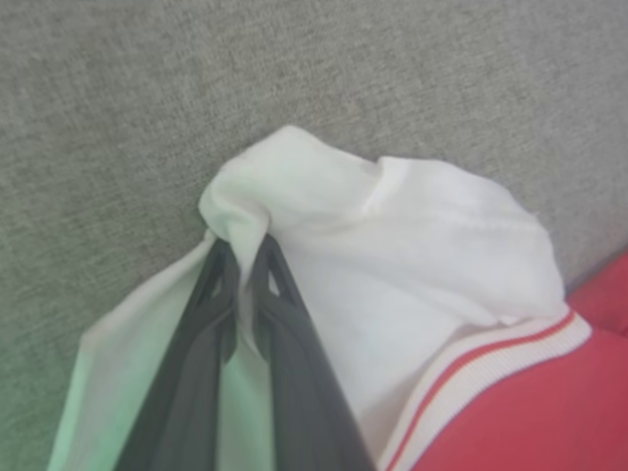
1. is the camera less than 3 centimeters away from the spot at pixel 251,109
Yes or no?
No.
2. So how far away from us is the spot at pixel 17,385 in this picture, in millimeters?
I'd say 70 millimeters.
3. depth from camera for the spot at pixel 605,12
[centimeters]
Roughly 12.5 centimeters from the viewpoint.
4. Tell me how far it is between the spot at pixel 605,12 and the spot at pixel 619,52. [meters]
Close to 0.014 meters.
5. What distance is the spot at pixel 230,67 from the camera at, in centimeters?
Roughly 7.9 centimeters from the viewpoint.
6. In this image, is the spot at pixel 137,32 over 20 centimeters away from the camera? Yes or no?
No.
